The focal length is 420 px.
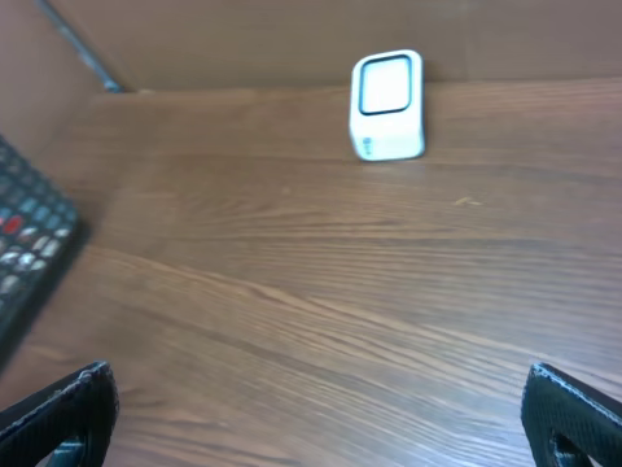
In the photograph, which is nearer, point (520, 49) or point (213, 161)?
point (520, 49)

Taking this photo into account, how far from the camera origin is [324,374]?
0.444 meters

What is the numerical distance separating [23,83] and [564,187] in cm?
104.9

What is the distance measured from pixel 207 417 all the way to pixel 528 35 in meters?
0.594

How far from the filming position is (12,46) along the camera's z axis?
87.4cm

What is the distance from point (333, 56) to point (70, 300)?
56.1 centimetres

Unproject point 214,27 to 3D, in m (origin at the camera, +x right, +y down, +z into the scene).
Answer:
(-0.167, -0.356, 0.725)

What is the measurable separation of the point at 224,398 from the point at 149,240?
0.300 meters

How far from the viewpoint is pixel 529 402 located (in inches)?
3.65

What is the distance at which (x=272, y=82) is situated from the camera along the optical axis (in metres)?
0.778

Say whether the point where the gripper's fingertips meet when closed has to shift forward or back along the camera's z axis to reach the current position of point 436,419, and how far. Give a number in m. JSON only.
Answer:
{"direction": "forward", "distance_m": 0.289}

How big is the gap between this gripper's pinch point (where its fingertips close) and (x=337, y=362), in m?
0.367

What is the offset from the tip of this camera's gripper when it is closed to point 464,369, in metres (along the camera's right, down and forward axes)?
(0.146, 0.095, 0.304)

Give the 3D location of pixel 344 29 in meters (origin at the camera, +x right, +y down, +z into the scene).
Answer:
(0.050, -0.304, 0.620)

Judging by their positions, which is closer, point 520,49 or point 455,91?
point 520,49

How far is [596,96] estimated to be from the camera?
1.691 feet

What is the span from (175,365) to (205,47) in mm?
569

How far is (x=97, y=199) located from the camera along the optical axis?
0.774m

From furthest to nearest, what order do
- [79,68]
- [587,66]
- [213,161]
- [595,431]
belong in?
[79,68] > [213,161] > [587,66] > [595,431]

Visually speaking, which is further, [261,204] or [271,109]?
[271,109]

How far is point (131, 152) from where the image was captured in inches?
32.39

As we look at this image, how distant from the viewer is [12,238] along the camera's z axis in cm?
59.3

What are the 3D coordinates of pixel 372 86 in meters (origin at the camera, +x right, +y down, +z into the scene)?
(0.082, -0.195, 0.553)

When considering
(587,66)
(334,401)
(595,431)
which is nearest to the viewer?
(595,431)

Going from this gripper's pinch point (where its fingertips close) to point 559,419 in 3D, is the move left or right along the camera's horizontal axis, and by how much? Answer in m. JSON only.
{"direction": "right", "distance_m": 0.047}

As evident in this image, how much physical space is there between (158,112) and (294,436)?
27.90 inches

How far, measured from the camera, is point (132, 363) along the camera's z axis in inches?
21.28
